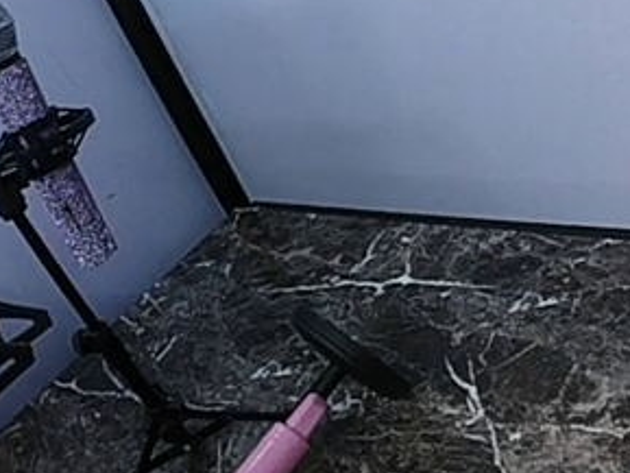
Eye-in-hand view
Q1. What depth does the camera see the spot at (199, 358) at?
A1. Roughly 0.773 m.

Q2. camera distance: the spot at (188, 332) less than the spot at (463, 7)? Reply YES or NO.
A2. NO

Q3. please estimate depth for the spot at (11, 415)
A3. 0.868 m from the camera.

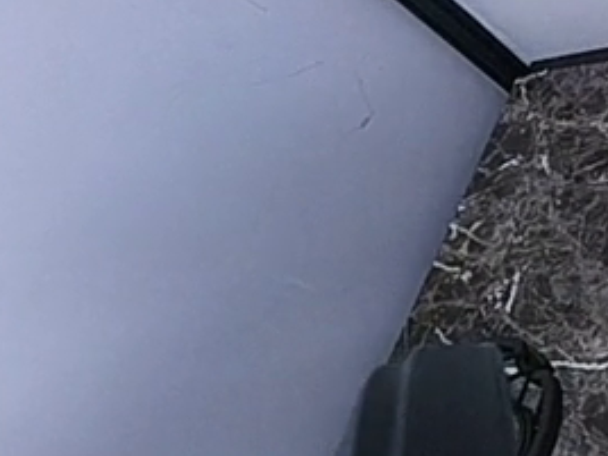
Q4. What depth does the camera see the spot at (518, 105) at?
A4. Roughly 0.780 m.

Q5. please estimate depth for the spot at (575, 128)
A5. 0.684 m from the camera.

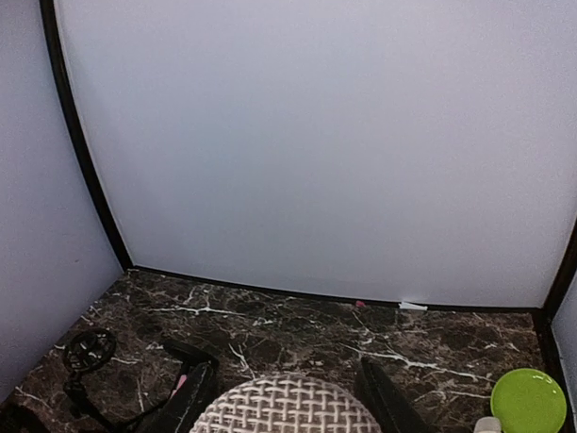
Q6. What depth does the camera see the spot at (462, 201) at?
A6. Roughly 0.538 m.

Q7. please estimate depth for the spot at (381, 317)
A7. 0.645 m from the camera.

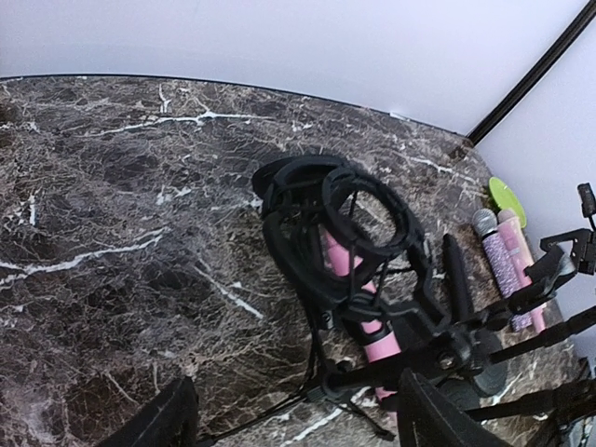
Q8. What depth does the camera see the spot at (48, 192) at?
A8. Roughly 0.280 m.

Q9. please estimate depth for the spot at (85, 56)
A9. 0.383 m from the camera.

